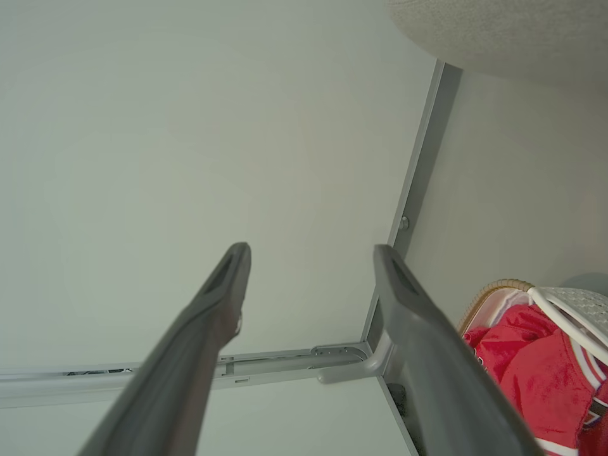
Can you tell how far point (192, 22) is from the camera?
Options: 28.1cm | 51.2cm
51.2cm

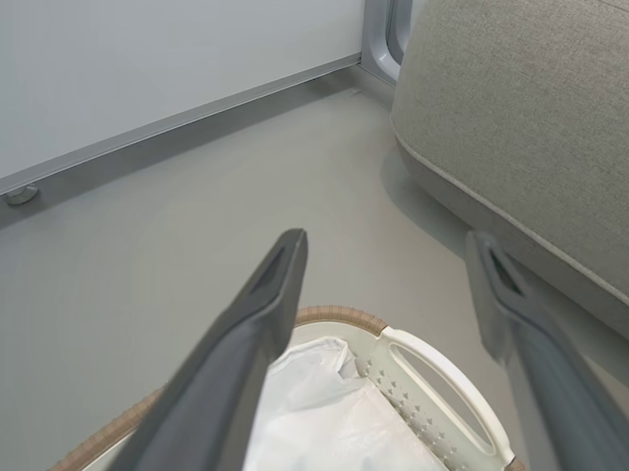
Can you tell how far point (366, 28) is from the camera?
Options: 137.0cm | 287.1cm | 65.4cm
65.4cm

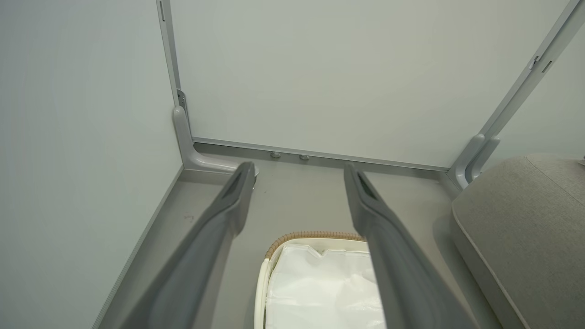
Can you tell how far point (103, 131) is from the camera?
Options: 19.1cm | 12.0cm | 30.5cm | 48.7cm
30.5cm

